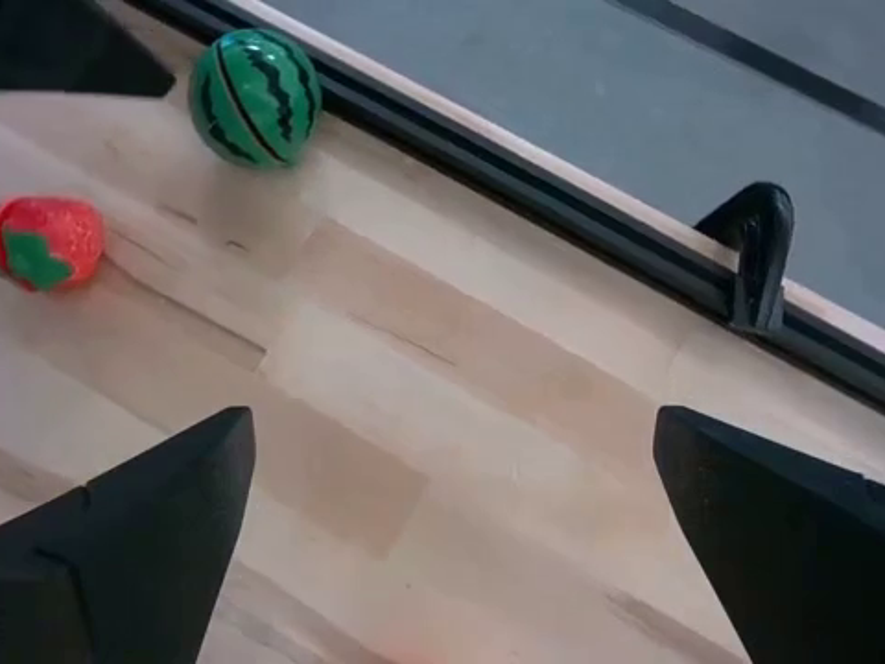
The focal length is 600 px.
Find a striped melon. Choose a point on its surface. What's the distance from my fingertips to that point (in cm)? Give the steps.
Where the fingertips would meet: at (475, 432), depth: about 10.9 cm
Striped melon: at (253, 82), depth: about 26.8 cm
Forward = object depth - fingertip depth = 26.8 - 10.9 = 15.9 cm
Right of the fingertips: about -8.4 cm
Down from the fingertips: about -12.9 cm
Total distance = sqrt(forward^2 + right^2 + down^2) = sqrt(15.9^2 + (-8.4)^2 + (-12.9)^2) = 22.1 cm
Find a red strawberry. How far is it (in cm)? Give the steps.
Position in the image: (39, 237)
Opposite edges: (41, 198), (41, 288)
Apparent size = 288 - 198 = 90 px
Physical size: about 4.0 cm
Depth = focal length * physical size / apparent size = 600 * 4.0 / 90 = 26.7 cm
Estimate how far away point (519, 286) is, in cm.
30.7
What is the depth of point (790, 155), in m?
1.381
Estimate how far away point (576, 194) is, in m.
0.302
